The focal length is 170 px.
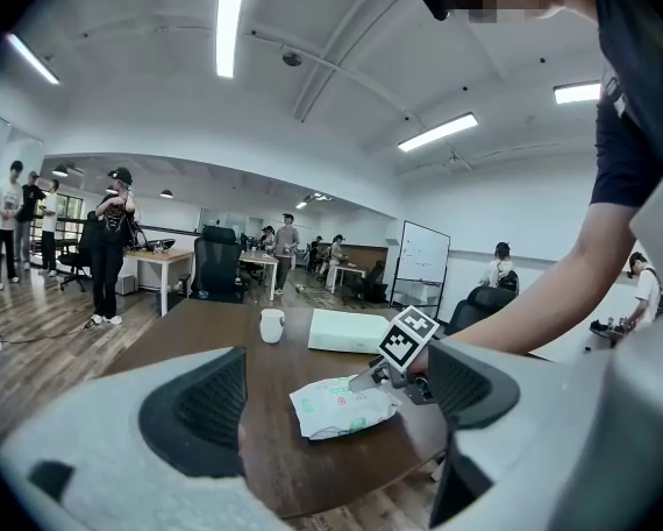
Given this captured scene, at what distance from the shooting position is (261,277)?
4.495 meters

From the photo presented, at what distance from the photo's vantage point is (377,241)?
4.681 meters

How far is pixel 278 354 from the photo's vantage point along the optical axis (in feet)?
1.559

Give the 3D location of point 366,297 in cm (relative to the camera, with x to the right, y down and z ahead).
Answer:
(81.5, 74.1, 395.6)

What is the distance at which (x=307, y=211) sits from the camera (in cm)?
522.0

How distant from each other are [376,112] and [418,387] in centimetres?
353.0

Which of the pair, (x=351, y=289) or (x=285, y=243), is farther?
(x=351, y=289)

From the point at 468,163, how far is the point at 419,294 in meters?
2.640

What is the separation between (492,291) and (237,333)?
1417mm

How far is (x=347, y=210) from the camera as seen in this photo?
17.249 ft

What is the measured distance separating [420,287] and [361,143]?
10.663 ft

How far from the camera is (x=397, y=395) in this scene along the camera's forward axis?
364mm

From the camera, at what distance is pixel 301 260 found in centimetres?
539.2

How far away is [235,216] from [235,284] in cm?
345.2

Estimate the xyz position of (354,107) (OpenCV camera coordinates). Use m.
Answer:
(0.360, -2.651, 2.337)

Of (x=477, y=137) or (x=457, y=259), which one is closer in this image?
(x=477, y=137)

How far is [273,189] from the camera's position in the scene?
4.749 meters

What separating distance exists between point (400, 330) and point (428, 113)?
333.1 cm

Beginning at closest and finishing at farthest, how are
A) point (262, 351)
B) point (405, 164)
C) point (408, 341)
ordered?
point (408, 341) < point (262, 351) < point (405, 164)

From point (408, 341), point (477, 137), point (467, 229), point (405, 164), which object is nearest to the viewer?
point (408, 341)

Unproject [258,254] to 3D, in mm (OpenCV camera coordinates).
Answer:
(-1541, -232, 3576)

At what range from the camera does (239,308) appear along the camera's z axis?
0.744 m

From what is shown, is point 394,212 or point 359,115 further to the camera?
point 394,212
